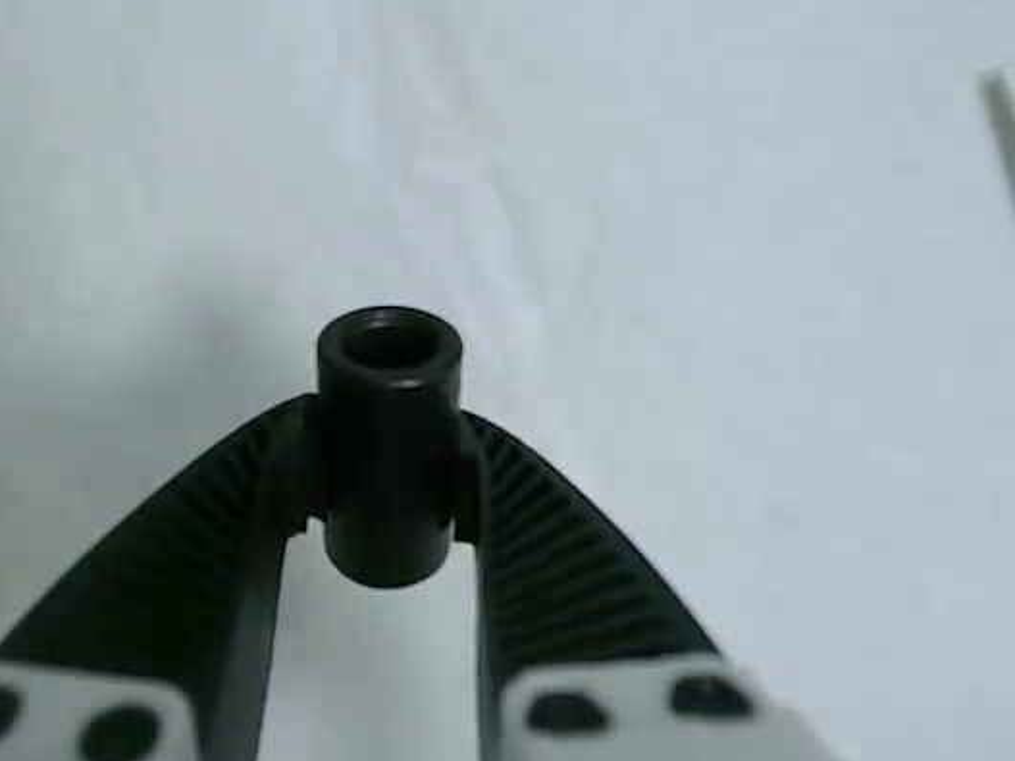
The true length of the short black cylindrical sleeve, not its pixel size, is 4.2 centimetres.
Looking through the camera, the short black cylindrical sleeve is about 11.4 centimetres away.
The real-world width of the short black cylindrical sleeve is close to 2.2 centimetres.
